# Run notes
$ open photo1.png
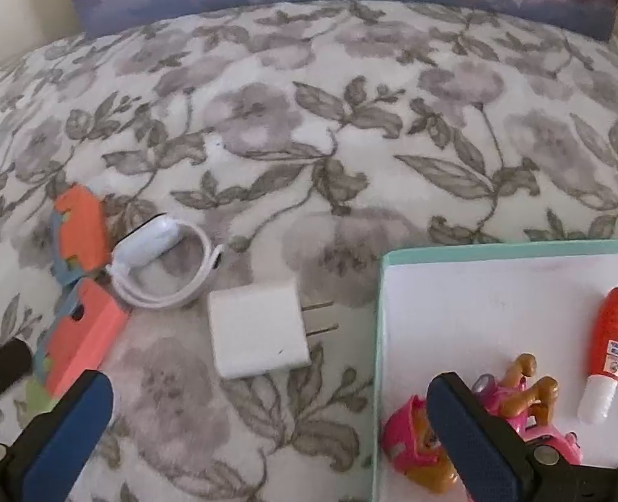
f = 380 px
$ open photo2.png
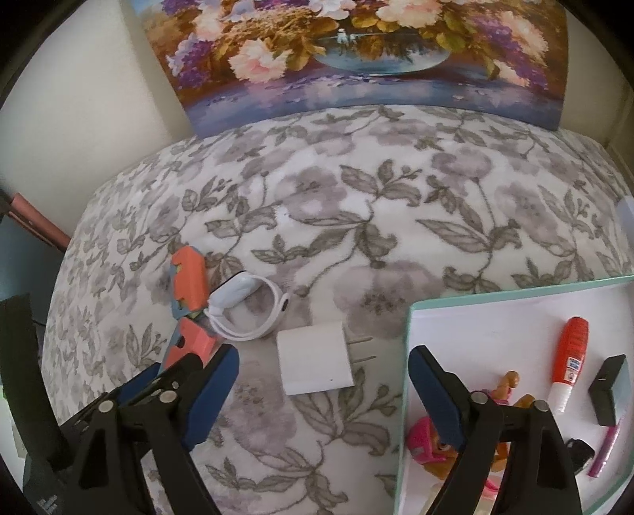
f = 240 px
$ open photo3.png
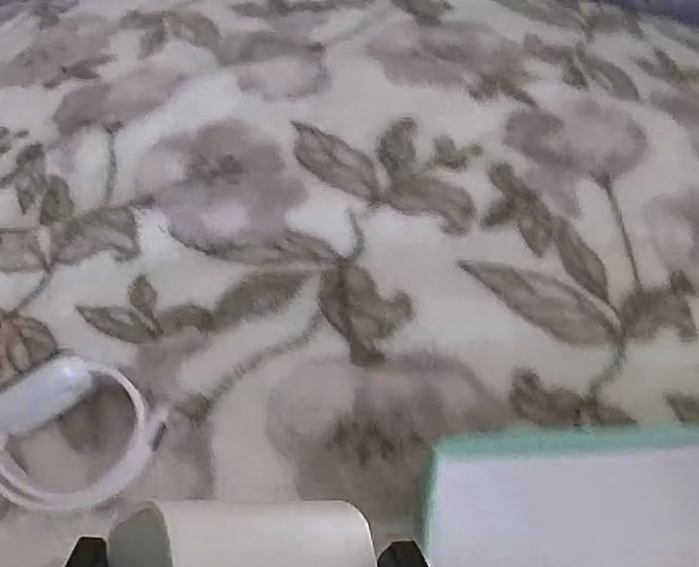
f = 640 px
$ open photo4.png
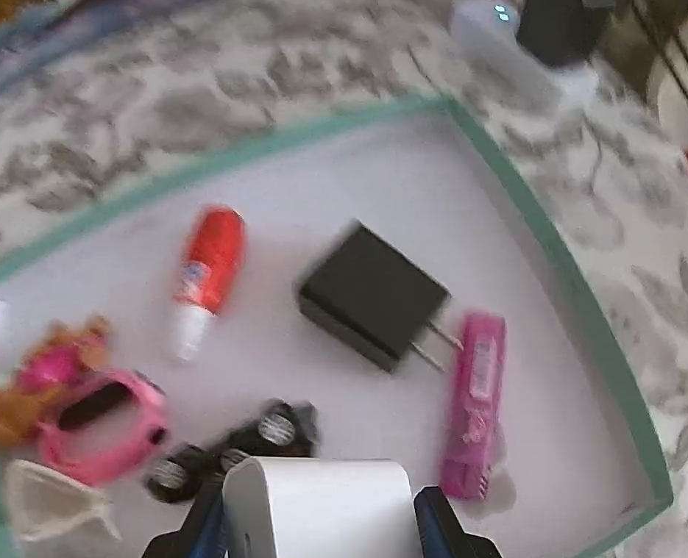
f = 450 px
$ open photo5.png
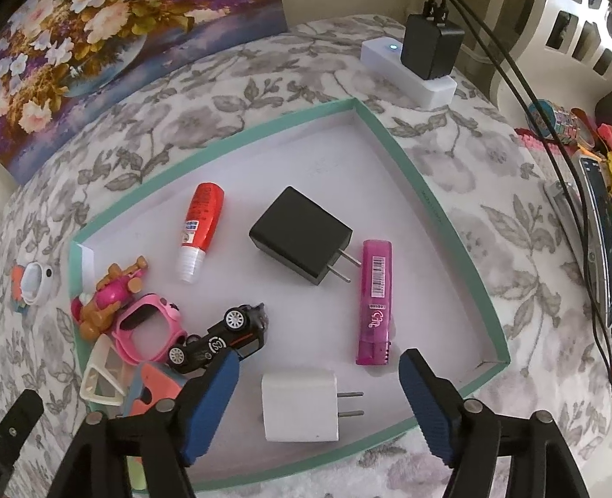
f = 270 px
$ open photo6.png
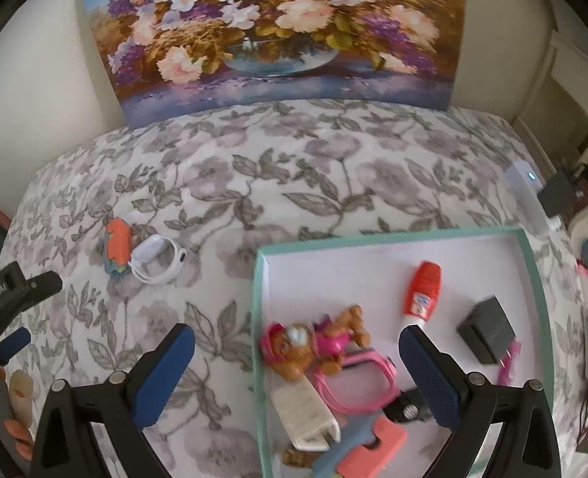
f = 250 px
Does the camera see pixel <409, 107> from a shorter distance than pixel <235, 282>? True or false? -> False.
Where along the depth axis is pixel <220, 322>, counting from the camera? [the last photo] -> ~20.4 cm.
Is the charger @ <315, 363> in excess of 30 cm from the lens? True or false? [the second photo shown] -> False.
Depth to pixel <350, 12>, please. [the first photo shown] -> ~29.3 cm.
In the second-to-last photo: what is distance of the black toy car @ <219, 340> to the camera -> ~13.8 cm.
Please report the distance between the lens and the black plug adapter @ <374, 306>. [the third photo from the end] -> ~17.6 cm.
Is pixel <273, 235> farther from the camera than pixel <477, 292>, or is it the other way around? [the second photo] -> Pixel <273, 235>.
